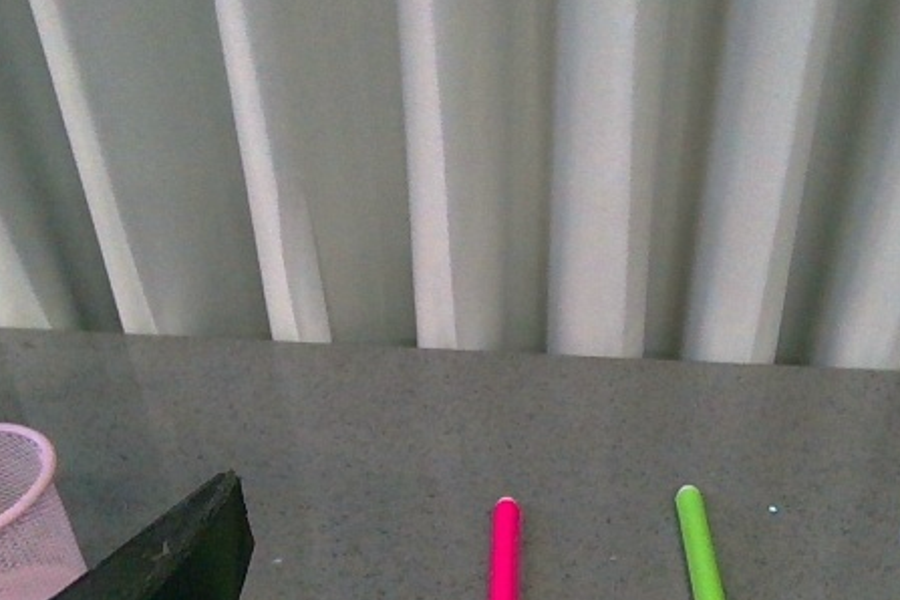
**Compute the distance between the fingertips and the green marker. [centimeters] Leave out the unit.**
36.1

